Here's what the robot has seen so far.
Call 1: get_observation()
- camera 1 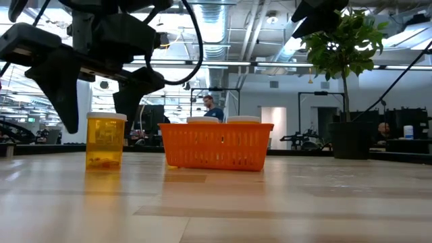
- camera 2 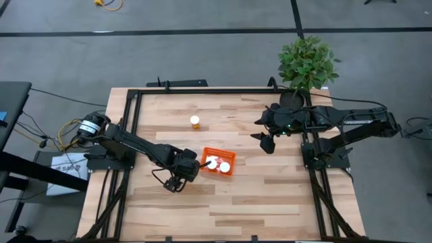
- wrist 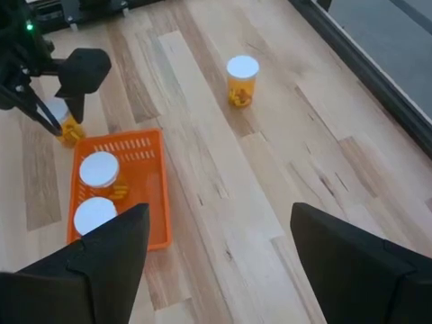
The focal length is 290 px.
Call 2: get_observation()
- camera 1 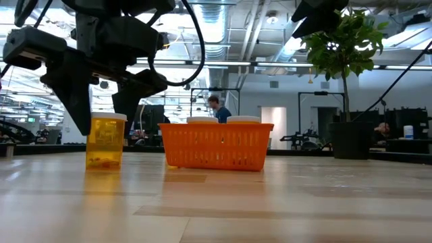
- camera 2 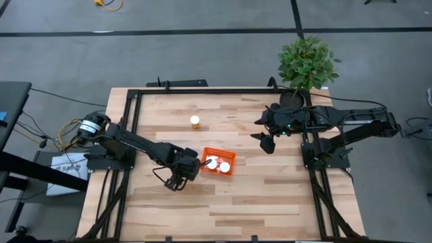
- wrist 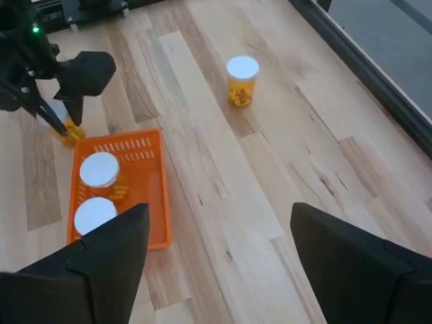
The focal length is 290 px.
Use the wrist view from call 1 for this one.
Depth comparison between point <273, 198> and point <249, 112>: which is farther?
point <249, 112>
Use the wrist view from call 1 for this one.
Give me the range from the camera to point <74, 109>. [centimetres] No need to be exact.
36
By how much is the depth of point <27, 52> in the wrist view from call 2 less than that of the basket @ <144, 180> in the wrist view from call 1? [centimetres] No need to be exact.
11
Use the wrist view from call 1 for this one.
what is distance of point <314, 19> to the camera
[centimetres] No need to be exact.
55
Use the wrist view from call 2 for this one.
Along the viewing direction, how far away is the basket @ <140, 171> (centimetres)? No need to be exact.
40
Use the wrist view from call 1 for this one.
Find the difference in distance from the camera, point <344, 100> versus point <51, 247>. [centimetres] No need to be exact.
11
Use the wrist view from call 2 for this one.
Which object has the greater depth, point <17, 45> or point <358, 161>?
point <358, 161>
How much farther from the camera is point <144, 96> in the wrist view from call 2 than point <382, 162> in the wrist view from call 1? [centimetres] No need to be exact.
6
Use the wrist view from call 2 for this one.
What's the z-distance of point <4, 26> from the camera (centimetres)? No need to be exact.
26
